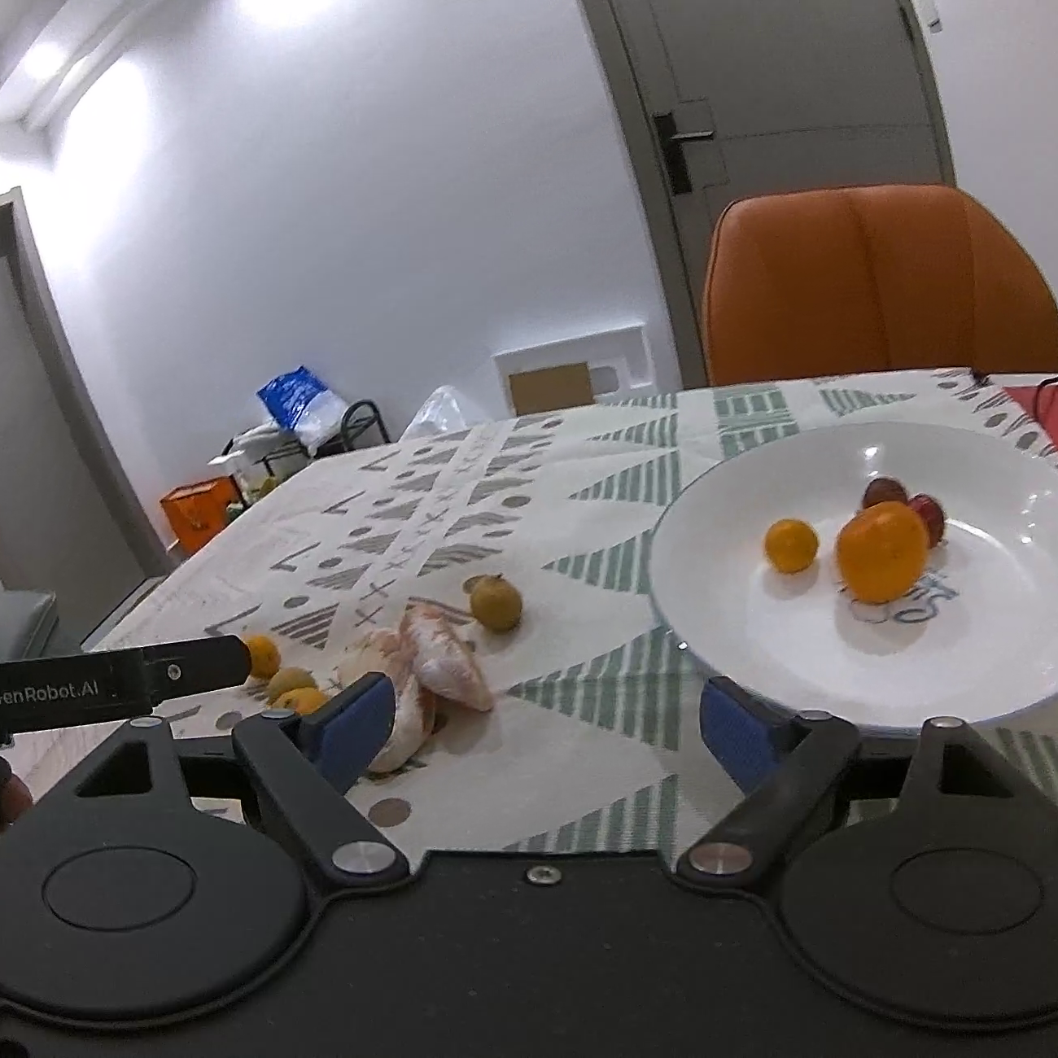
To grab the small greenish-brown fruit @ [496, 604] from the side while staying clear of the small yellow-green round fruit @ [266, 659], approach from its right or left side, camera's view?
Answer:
Right
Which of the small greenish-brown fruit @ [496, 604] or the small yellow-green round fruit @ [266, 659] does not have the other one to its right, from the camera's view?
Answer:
The small greenish-brown fruit
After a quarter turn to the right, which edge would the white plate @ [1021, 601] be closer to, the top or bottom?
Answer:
Bottom
